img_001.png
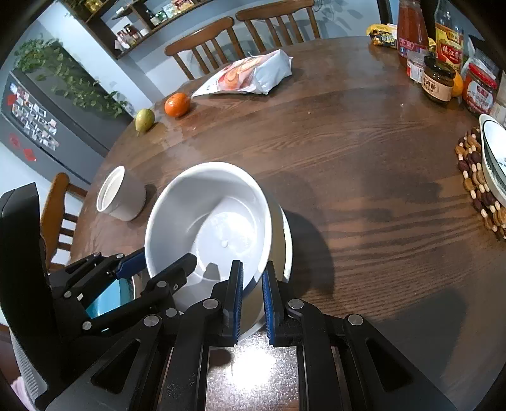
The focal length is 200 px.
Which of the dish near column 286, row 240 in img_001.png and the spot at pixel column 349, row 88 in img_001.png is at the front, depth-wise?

dish near column 286, row 240 in img_001.png

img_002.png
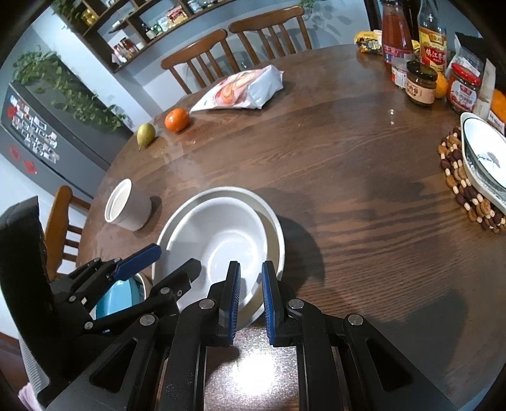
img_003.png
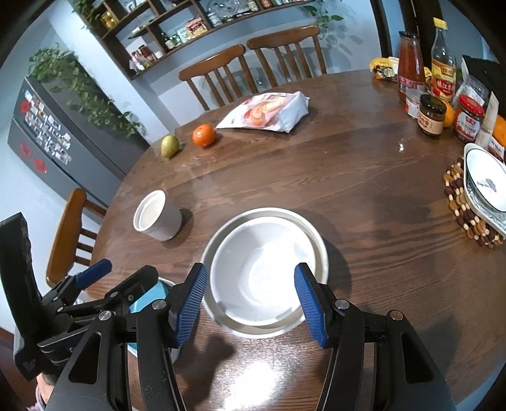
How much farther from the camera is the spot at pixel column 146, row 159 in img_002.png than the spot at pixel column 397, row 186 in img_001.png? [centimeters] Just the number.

28.1

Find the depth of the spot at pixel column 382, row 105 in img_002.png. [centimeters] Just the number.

22.9

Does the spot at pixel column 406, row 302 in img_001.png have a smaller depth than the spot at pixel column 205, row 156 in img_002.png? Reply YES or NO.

YES

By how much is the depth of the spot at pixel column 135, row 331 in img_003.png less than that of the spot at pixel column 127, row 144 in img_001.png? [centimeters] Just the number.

41.2

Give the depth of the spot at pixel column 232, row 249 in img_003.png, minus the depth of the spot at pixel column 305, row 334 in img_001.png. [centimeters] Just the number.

17.0

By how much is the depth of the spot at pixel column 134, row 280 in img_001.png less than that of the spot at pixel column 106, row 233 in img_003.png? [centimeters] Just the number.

28.0

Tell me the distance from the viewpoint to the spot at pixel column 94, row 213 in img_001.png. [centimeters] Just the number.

39.0

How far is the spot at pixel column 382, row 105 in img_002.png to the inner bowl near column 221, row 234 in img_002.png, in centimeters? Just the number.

32.0

